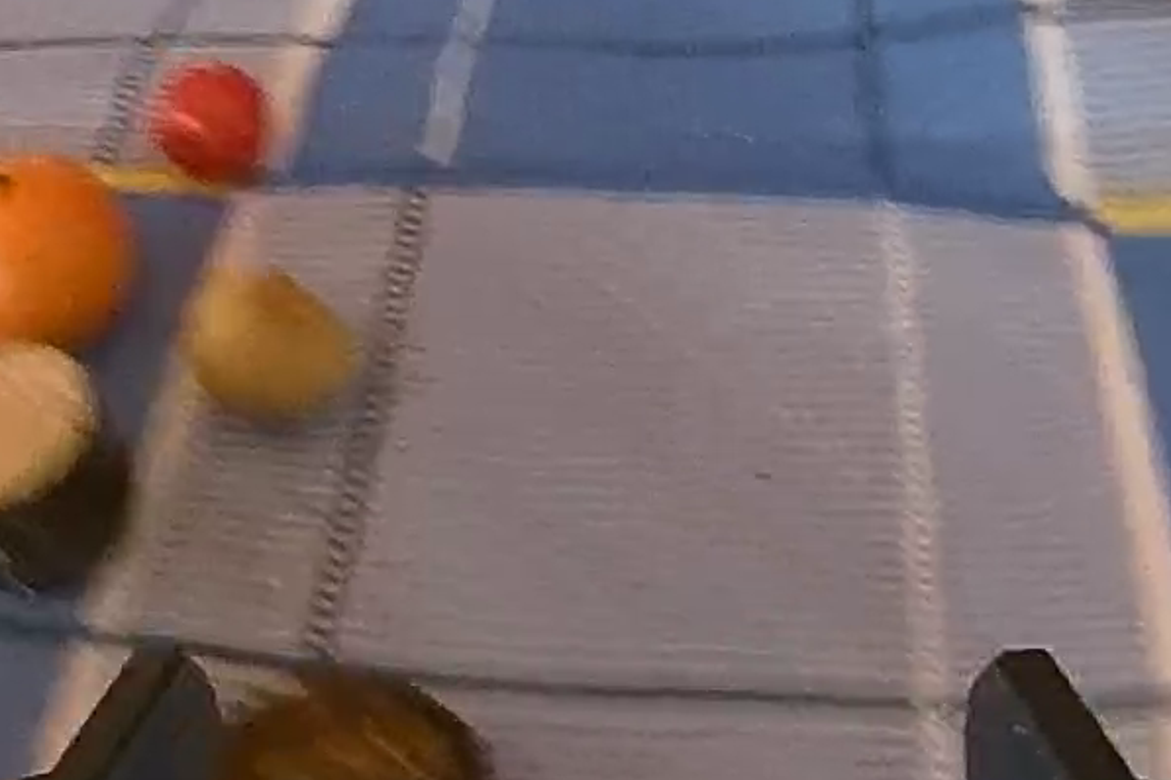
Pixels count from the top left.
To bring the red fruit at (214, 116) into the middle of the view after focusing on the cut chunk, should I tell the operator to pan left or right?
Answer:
Right.
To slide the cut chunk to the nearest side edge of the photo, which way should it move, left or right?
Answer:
Left.
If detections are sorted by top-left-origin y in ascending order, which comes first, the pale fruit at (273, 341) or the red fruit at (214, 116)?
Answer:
The red fruit.
